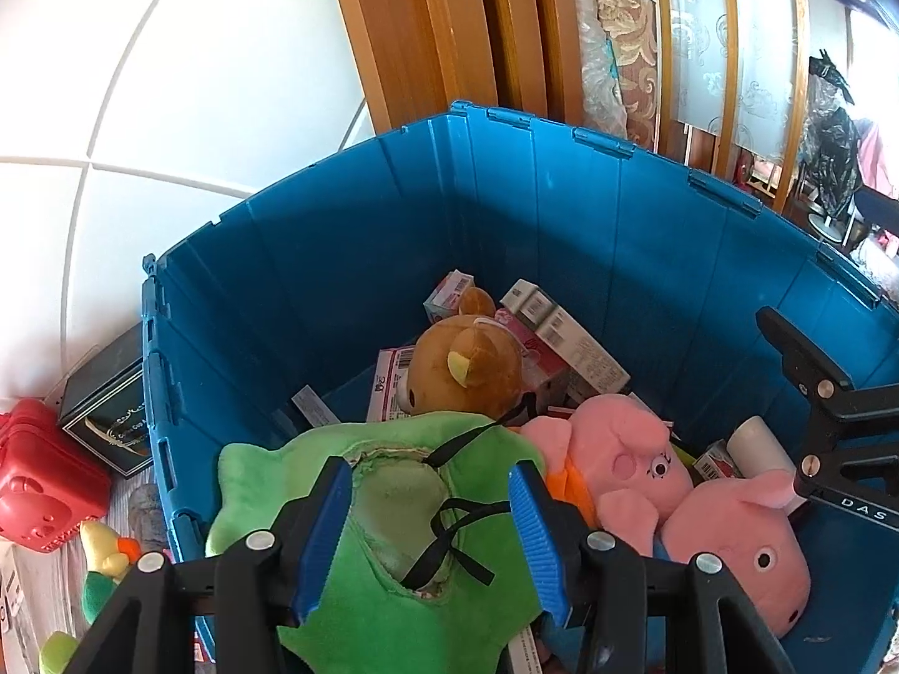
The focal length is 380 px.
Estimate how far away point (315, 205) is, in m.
0.379
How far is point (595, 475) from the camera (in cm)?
23.2
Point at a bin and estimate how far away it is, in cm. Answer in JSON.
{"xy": [284, 294], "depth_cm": 41.5}
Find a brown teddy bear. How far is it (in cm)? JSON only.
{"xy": [464, 362], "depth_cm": 25.6}
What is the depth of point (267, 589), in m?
0.063
